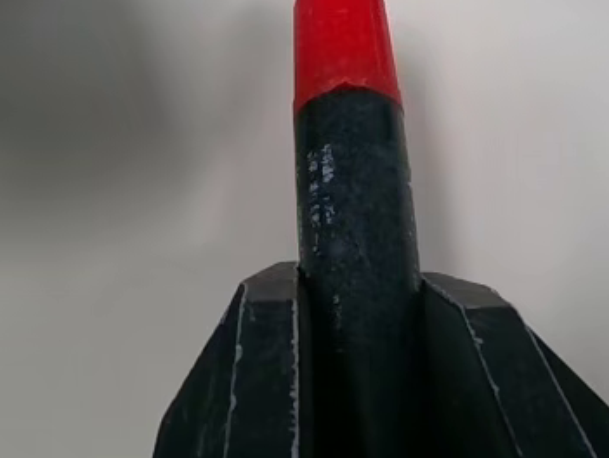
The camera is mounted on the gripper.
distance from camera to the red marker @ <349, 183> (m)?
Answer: About 0.093 m
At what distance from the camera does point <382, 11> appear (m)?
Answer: About 0.122 m
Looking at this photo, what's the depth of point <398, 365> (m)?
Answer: About 0.079 m
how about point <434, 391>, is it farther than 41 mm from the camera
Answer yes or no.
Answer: Yes
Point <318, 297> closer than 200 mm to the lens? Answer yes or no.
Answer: Yes
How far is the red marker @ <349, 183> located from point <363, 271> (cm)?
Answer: About 1.4 cm
